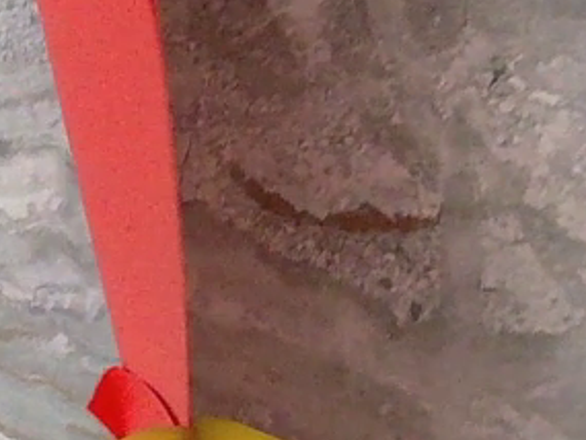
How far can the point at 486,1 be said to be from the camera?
0.130m

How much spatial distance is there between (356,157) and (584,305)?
4.3 cm

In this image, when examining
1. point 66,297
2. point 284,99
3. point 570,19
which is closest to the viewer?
point 570,19

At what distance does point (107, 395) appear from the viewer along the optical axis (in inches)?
6.79

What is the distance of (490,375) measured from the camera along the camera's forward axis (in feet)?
0.467

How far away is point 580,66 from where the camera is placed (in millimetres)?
126

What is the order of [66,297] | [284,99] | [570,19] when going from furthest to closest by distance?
1. [66,297]
2. [284,99]
3. [570,19]

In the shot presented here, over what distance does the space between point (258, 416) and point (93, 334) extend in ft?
0.140

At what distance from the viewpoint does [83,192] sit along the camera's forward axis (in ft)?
0.533

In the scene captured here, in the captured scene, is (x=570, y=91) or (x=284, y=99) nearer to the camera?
(x=570, y=91)

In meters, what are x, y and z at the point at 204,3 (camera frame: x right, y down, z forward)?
(-0.017, -0.042, 0.151)

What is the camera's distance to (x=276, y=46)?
0.480 feet

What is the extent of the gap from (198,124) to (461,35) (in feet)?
0.173

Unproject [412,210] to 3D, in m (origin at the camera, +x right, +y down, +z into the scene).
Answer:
(0.020, -0.002, 0.142)

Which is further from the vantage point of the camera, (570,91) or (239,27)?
(239,27)

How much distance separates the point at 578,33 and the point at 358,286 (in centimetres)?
5.6

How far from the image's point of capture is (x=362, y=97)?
5.58 inches

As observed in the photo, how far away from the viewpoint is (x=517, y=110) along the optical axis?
131 millimetres

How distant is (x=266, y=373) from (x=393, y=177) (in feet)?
0.156

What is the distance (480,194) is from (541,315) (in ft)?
0.071

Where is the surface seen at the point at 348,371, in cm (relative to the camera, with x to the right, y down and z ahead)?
(1.0, 2.8, 15.4)

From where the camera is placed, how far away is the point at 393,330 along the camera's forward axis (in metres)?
0.148
